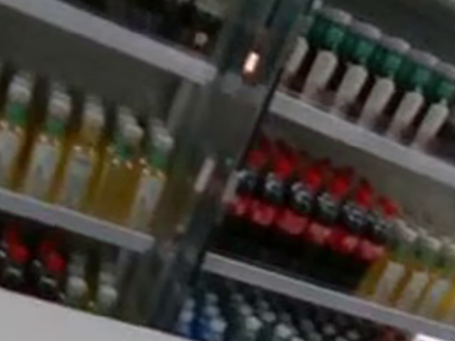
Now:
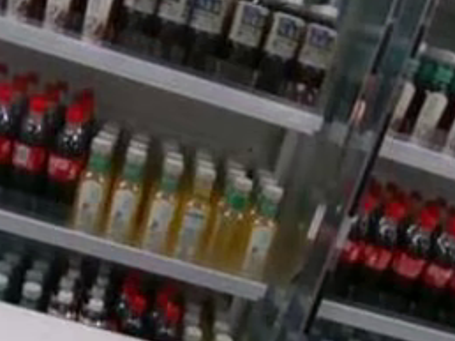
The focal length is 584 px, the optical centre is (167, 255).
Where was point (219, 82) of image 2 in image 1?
[111, 20]
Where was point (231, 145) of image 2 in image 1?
[122, 90]
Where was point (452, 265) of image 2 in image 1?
[331, 224]
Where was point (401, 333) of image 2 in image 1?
[281, 287]
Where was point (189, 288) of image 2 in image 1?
[74, 238]
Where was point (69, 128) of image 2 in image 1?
out of view
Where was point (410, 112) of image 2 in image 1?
[301, 69]
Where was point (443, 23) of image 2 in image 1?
out of view
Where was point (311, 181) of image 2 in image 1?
[202, 132]
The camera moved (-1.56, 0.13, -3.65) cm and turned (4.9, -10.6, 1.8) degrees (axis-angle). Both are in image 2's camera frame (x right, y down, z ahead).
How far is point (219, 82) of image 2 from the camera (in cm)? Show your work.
In image 1: (111, 20)
Lens distortion: small
Without the rotation = (111, 20) rotated by (-4.9, 10.6, -1.8) degrees = (213, 77)
Disparity in x = 213 - 219 = -6 px, too small to triangulate
Depth ≈ 113.6 cm
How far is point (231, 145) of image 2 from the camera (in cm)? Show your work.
In image 1: (122, 90)
Lens distortion: small
Without the rotation = (122, 90) rotated by (-4.9, 10.6, -1.8) degrees = (226, 142)
Disparity in x = 226 - 231 = -5 px, too small to triangulate
Depth ≈ 145.1 cm
